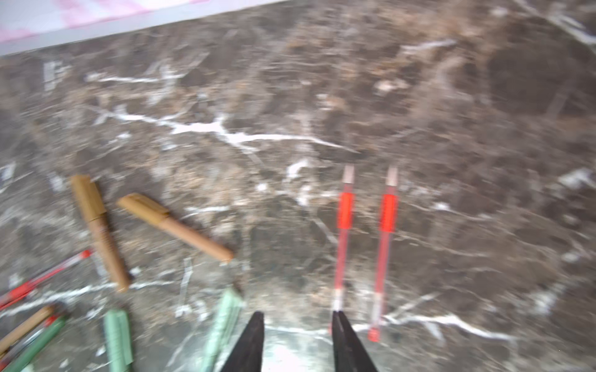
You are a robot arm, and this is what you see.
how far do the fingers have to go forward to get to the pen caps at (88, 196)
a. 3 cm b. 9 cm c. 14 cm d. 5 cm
c. 14 cm
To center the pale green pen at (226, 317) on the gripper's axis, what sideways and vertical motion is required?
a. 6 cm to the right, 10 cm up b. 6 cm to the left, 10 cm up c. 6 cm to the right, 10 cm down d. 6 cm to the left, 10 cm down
d. 6 cm to the left, 10 cm down
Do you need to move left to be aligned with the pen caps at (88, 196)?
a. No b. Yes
b. Yes
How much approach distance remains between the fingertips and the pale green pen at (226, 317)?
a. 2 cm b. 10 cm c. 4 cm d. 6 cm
d. 6 cm
